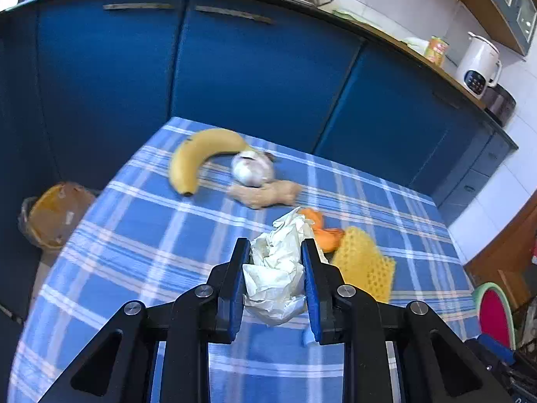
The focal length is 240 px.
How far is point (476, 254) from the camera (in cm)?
107.6
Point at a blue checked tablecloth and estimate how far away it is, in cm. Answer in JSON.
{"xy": [147, 247], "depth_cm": 20.3}
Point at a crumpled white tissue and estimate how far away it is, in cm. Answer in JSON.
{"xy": [277, 275], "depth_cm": 9.9}
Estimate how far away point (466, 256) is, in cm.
114.4
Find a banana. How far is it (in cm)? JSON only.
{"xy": [201, 156], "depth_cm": 30.1}
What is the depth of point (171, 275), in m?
0.192
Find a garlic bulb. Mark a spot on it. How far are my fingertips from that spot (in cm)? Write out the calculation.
Where the fingertips would meet: pixel (277, 245), depth ≈ 13.1 cm
Garlic bulb: pixel (252, 168), depth ≈ 29.8 cm
Ahead = object depth - fingertip depth = 29.8 - 13.1 = 16.7 cm
Right of the fingertips ≈ -3.1 cm
Down from the fingertips ≈ -5.3 cm
Distance = √(ahead² + right² + down²) = √(16.7² + (-3.1)² + (-5.3)²) = 17.8 cm
